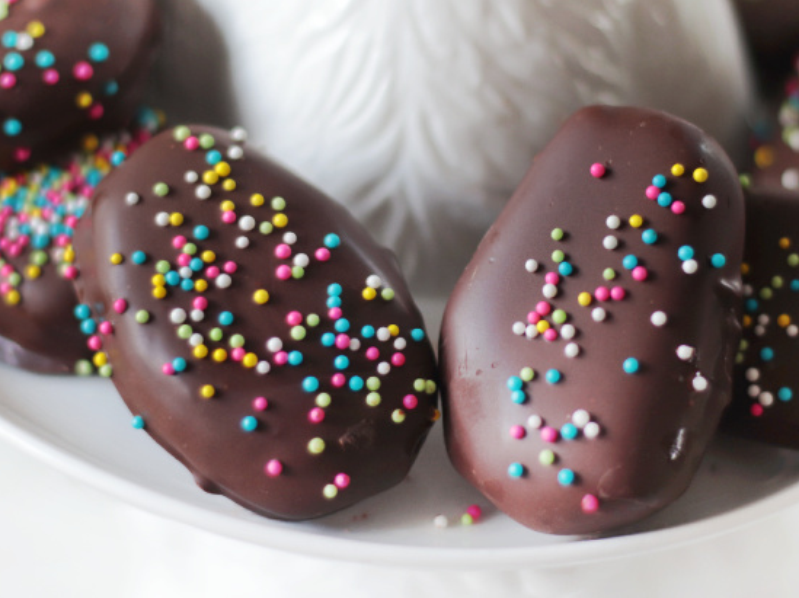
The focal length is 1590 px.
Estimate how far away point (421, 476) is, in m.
0.218
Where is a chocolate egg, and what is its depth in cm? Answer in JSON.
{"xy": [598, 326], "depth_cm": 20.4}
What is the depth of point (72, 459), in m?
0.211
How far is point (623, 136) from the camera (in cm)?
21.3
